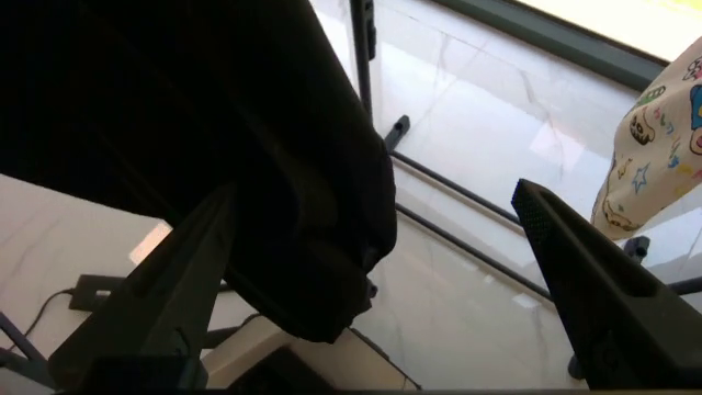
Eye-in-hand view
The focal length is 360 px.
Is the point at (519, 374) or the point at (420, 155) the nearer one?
The point at (519, 374).
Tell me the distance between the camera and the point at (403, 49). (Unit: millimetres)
1237 mm.
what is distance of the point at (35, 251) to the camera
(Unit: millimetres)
1045 mm.
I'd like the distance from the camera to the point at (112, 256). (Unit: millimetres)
1016 mm.
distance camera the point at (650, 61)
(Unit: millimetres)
1086 mm.
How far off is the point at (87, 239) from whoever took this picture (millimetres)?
1042 mm.
